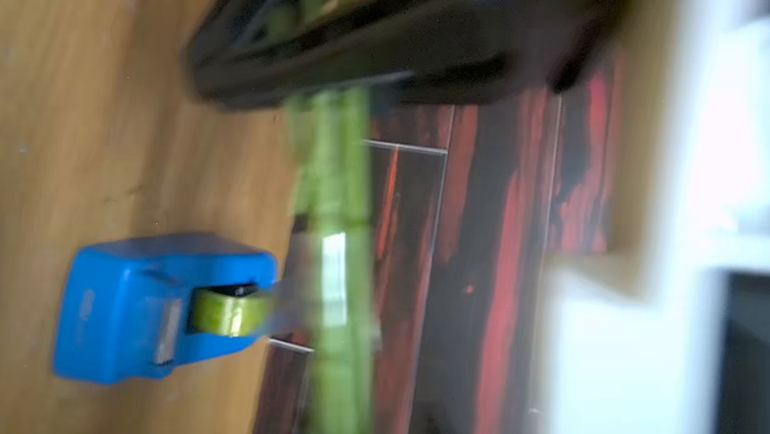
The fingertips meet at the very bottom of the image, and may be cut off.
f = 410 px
Q1. gripper has to go left to reach the dispenser @ (121, 315)? Reply YES or NO.
A1. YES.

Q2. In the approach direction, what's the distance between the fingertips and the dispenser @ (121, 315)?
A2. About 2.7 inches.

